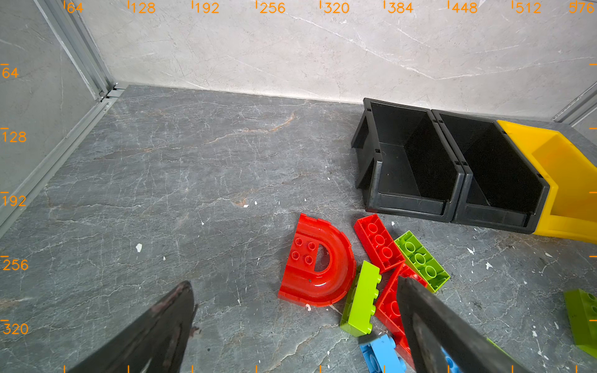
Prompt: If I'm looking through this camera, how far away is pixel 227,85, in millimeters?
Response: It's roughly 481 mm from the lens.

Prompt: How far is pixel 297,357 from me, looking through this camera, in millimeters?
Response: 204 mm or so.

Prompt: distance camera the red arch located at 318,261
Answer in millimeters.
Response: The camera is 257 mm from the red arch located at 318,261.

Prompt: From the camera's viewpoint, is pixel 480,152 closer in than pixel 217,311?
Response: no

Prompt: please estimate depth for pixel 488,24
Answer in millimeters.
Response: About 428 mm from the camera.

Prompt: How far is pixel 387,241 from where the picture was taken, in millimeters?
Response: Depth: 267 mm.

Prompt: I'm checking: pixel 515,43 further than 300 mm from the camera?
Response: yes

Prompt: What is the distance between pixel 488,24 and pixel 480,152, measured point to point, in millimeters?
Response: I'd say 263 mm.

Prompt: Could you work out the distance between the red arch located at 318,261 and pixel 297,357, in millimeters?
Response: Roughly 90 mm in a straight line.

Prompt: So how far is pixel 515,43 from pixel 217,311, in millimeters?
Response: Looks like 733 mm.

